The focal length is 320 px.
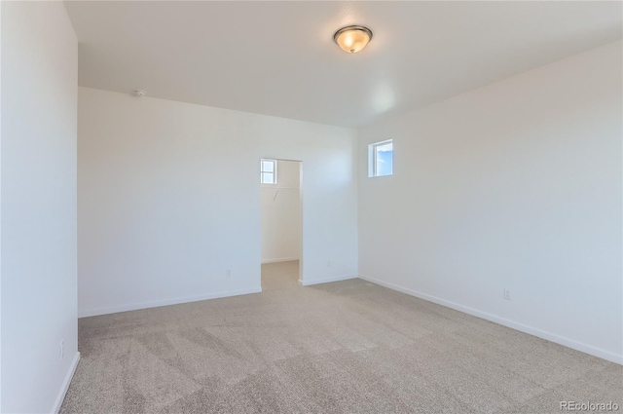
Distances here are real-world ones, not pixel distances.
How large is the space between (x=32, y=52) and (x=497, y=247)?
4142 millimetres

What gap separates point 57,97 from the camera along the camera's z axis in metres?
2.06

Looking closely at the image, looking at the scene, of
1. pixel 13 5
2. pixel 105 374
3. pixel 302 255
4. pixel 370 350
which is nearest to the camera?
pixel 13 5

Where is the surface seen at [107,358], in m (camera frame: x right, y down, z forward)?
(-1.69, 1.26, 2.63)

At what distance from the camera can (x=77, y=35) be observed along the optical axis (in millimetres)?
2525

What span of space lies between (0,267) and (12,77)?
81 cm

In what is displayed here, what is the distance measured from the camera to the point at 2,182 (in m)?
1.29

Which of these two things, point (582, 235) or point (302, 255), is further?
point (302, 255)

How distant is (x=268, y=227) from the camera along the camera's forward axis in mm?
7090

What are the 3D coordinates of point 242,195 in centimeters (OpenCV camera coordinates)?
(-99, -17, 461)

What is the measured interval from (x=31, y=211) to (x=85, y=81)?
255 cm

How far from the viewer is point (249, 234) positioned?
4.66m

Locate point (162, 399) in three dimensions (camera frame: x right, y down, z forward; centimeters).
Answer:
(-98, 127, 209)

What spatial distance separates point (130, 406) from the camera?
79.7 inches

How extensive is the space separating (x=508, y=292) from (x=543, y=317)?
0.37 m

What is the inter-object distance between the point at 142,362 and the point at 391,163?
4.08 meters

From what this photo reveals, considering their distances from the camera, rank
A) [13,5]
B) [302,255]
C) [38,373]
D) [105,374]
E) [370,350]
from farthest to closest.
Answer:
1. [302,255]
2. [370,350]
3. [105,374]
4. [38,373]
5. [13,5]

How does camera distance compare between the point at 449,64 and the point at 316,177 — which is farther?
the point at 316,177

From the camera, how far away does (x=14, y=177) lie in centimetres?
140

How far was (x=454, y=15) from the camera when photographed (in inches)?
89.3

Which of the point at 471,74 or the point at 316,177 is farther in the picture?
the point at 316,177

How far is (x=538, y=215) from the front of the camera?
10.3 feet

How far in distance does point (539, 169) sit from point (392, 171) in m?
2.03
